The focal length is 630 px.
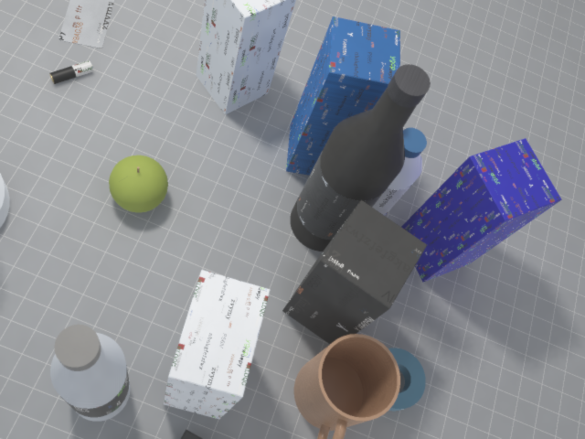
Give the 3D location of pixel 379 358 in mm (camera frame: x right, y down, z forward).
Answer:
(88, 139, 633)

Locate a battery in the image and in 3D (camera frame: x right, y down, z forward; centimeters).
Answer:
(71,71), at (-26.9, -18.0, 76.8)

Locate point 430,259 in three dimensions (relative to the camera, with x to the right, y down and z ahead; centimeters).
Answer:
(16.2, 4.6, 73.7)

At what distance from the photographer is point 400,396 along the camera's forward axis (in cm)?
69.2

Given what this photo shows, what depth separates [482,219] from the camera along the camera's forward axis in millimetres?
625

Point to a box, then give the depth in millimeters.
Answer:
[480, 207], 622 millimeters

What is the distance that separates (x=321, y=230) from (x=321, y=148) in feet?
0.325

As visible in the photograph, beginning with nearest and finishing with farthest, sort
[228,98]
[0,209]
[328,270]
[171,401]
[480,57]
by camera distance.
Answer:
[328,270], [171,401], [0,209], [228,98], [480,57]

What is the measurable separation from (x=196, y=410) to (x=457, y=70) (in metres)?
0.597

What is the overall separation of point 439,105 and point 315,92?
11.35 inches

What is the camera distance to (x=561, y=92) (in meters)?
0.939

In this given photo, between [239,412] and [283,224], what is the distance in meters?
0.225

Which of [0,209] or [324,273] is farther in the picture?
[0,209]

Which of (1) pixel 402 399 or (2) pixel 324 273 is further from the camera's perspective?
(1) pixel 402 399

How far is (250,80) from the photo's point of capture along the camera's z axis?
2.512ft

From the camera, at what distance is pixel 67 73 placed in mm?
766

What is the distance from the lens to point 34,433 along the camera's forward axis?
62.1cm

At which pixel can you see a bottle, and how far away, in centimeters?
[357, 161], 57.7 centimeters

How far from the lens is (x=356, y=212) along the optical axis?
585mm

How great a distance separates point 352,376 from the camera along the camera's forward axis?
70.5 centimetres
